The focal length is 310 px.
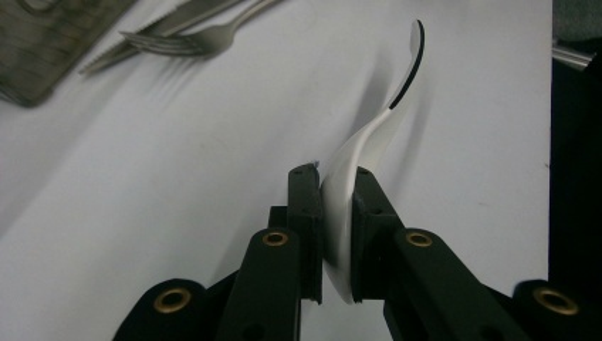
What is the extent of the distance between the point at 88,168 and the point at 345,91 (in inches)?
5.54

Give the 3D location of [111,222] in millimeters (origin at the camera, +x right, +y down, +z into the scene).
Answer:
(-87, 24, 141)

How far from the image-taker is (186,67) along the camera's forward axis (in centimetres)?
18.0

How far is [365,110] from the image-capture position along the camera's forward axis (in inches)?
6.77

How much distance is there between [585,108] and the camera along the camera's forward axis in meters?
0.25

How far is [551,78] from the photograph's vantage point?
18.8cm

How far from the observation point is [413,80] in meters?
0.18

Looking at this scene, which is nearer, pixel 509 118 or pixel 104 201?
pixel 104 201

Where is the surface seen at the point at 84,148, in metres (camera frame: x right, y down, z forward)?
(-0.111, -0.011, 0.156)

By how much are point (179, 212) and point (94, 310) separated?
5.1 cm

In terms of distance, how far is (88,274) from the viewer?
131 mm

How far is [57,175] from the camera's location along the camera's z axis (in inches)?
5.89

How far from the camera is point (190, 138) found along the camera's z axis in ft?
0.53

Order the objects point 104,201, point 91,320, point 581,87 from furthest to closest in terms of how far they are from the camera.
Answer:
point 581,87, point 104,201, point 91,320

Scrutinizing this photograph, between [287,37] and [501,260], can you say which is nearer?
[501,260]

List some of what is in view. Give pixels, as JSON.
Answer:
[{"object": "white spoon", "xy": [369, 142]}]

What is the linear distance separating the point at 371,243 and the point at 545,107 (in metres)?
0.17

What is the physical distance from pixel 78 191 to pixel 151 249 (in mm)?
48
